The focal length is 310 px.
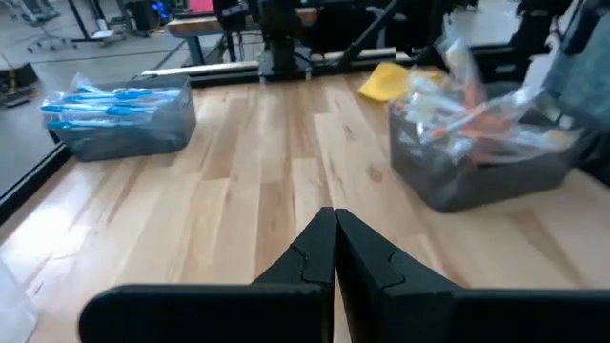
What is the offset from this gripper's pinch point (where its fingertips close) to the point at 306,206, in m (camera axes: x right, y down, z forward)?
(-0.011, 0.020, 0.265)

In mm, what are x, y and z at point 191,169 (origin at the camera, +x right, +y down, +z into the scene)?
(-172, -7, 457)

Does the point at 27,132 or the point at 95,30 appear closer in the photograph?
the point at 27,132

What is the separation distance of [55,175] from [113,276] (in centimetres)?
26.7

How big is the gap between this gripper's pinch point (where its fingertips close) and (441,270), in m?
0.225

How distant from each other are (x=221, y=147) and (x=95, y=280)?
260 millimetres

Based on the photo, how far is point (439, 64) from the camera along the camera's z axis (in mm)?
744

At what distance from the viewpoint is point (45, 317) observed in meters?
0.275

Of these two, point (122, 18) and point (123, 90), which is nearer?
point (123, 90)

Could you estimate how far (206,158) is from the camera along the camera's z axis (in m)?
0.477

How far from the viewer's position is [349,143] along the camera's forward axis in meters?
0.485

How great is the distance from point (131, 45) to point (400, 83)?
568.1 centimetres

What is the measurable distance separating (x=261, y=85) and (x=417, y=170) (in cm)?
48.9

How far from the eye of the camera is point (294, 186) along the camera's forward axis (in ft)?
1.339

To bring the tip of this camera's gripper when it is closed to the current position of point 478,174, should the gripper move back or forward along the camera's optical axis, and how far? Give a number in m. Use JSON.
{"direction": "forward", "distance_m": 0.204}

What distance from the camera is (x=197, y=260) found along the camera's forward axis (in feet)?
1.040

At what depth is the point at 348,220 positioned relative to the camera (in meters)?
0.096

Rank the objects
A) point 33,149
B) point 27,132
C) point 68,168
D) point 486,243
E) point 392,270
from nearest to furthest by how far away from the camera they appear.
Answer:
1. point 392,270
2. point 486,243
3. point 68,168
4. point 33,149
5. point 27,132

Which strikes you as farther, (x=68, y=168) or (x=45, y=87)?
(x=45, y=87)

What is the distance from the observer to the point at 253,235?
1.118 ft

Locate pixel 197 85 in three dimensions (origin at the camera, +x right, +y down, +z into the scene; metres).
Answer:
(-0.263, -0.214, 0.741)

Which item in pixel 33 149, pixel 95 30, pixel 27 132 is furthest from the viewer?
pixel 95 30

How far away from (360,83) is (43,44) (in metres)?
6.703

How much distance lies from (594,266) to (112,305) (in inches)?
15.04

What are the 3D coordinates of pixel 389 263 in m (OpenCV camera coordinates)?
(0.018, 0.020, 0.067)

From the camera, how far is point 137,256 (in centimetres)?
32.6

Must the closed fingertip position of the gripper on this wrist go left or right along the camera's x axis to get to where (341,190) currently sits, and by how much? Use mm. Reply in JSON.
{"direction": "right", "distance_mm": 34}
